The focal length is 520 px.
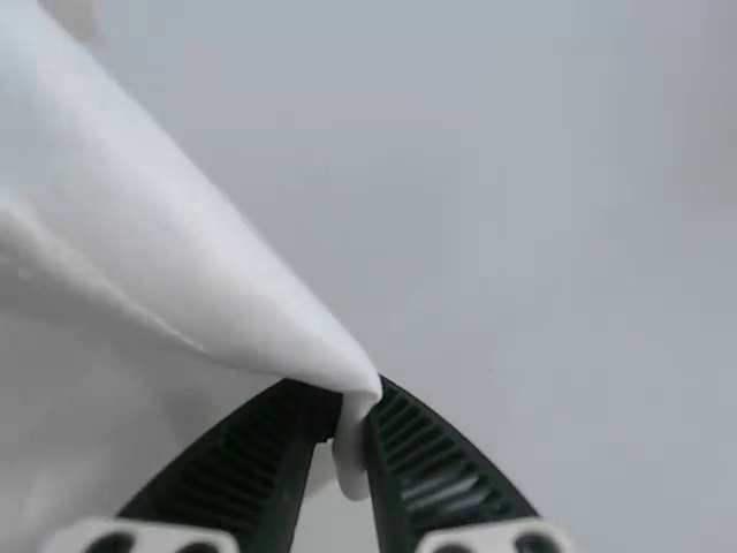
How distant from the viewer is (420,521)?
0.08m

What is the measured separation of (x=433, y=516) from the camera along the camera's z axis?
0.08 m

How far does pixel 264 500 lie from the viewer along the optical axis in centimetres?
8.6

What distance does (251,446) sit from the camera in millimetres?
96

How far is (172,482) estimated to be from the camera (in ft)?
0.28

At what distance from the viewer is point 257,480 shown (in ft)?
0.29
